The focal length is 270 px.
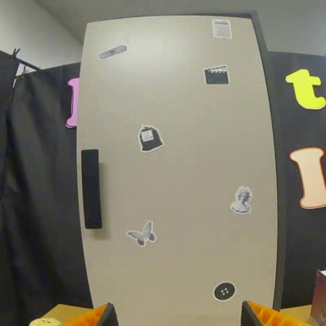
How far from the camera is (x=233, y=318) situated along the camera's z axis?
38.3cm

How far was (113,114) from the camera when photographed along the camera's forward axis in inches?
17.04

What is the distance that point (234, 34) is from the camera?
18.06 inches

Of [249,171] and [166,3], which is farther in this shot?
[166,3]

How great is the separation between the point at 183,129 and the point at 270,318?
359 mm

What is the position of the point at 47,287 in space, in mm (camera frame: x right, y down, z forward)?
(-538, 625, 1011)

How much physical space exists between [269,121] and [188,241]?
10.63 inches

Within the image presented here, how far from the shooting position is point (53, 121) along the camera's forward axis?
1287 millimetres

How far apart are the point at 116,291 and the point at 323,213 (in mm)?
1005

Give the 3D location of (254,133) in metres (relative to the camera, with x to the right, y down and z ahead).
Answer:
(0.152, -0.061, 0.432)

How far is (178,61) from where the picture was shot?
44.7 centimetres

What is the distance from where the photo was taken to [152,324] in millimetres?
380

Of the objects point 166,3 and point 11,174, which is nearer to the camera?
point 11,174

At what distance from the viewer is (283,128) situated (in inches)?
46.39

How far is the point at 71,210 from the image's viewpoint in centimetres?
111.8

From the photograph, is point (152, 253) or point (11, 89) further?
point (11, 89)

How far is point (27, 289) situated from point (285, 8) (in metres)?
3.216

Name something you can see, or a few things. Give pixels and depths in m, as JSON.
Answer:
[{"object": "black handle", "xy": [92, 188], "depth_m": 0.403}, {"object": "cabinet door", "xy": [176, 183], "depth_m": 0.419}]
